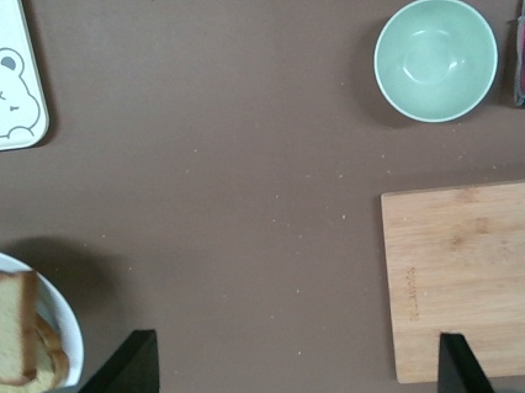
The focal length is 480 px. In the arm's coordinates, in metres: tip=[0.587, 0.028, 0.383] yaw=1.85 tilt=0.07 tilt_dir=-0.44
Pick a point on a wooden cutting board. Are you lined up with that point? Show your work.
Wooden cutting board: at (488, 261)
Where the gripper would land: (337, 166)
Offset right in the picture ≈ 0.171 m
Offset up in the picture ≈ -0.109 m
Picture right, in the arm's axes = (cos(yaw), sin(yaw)) = (cos(1.85), sin(1.85)) = (-0.276, 0.961)
Picture up, in the arm's axes = (-sin(yaw), cos(yaw)) = (-0.961, -0.276)
Move = offset right × picture right + offset up × picture up = 0.171 × (-0.276, 0.961) + (-0.109) × (-0.961, -0.276) = (0.058, 0.194) m
Target = tip + move = (0.587, 0.028) + (0.058, 0.194) = (0.645, 0.222) m
Distance to move = √(0.058² + 0.194²) = 0.202 m
Lined up (within 0.02 m)? 0.202 ≥ 0.02, so no
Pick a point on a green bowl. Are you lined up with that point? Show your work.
Green bowl: at (436, 57)
Where the gripper would land: (337, 166)
Offset right in the picture ≈ 0.105 m
Offset up in the picture ≈ 0.117 m
Picture right, in the arm's axes = (cos(yaw), sin(yaw)) = (cos(1.85), sin(1.85)) = (-0.276, 0.961)
Picture up, in the arm's axes = (-sin(yaw), cos(yaw)) = (-0.961, -0.276)
Move = offset right × picture right + offset up × picture up = 0.105 × (-0.276, 0.961) + 0.117 × (-0.961, -0.276) = (-0.141, 0.069) m
Target = tip + move = (0.587, 0.028) + (-0.141, 0.069) = (0.446, 0.097) m
Distance to move = √((-0.141)² + 0.069²) = 0.157 m
Lined up (within 0.02 m)? 0.157 ≥ 0.02, so no
